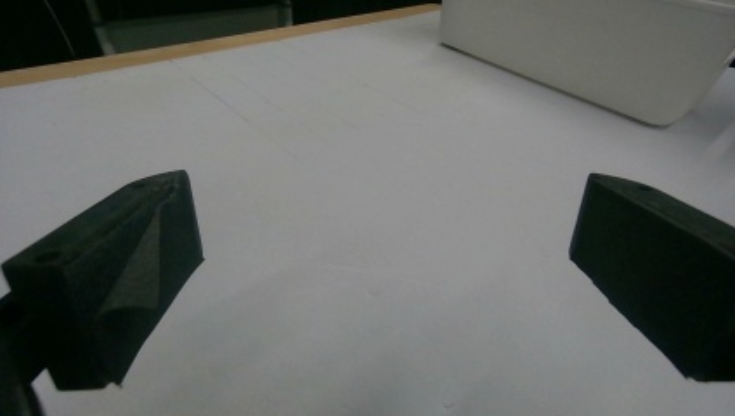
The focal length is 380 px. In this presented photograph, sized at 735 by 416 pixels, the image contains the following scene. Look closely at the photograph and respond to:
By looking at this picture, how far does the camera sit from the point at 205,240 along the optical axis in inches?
7.59

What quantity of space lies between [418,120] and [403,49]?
0.573 ft

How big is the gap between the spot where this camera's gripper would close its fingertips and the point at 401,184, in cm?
13.5

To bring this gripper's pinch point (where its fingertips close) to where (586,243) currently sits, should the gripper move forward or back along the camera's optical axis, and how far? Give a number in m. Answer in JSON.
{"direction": "back", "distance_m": 0.018}

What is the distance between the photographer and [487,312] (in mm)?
171

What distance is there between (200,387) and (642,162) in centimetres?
32.3

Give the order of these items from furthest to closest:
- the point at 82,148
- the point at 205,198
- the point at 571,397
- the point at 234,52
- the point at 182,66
the point at 234,52
the point at 182,66
the point at 82,148
the point at 205,198
the point at 571,397

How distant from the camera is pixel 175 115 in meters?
0.288

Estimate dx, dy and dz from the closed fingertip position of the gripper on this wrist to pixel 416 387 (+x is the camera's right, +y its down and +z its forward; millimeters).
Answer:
(14, 73, 35)

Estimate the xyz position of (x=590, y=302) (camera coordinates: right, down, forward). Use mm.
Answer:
(107, 45, 180)

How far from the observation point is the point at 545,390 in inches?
5.72

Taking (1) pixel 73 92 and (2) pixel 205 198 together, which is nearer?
(2) pixel 205 198

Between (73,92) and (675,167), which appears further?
(73,92)

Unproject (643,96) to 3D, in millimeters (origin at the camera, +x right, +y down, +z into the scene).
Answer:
(232, -94, 314)

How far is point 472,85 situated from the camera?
37.1 cm

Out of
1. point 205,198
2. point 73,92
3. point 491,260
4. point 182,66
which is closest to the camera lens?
point 491,260

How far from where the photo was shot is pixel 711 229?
0.217 feet

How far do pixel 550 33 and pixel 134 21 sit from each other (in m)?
1.643

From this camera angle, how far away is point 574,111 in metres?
0.340

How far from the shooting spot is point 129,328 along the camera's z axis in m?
0.063

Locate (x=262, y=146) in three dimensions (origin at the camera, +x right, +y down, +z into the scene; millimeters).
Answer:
(-74, -43, 264)

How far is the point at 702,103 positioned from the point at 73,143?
1.832 feet

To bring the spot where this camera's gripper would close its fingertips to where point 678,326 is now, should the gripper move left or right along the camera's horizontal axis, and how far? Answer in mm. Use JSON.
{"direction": "right", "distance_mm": 52}

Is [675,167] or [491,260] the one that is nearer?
[491,260]

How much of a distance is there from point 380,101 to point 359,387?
0.818ft

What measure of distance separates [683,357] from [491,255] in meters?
0.131

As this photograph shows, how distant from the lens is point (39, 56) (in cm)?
136.3
